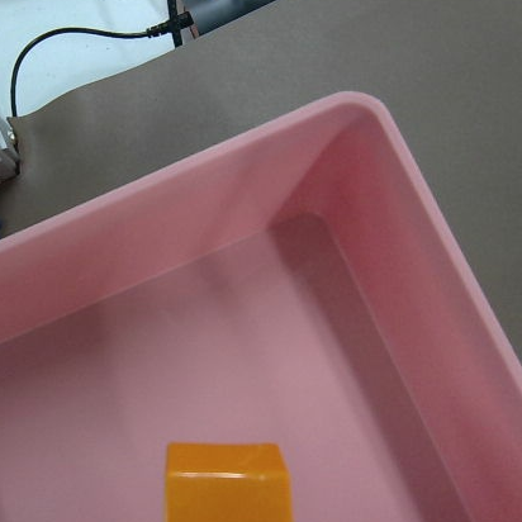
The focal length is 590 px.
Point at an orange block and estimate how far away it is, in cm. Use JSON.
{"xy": [229, 516], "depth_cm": 11.1}
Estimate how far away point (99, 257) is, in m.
0.246
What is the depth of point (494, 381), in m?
0.190
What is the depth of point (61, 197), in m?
0.313
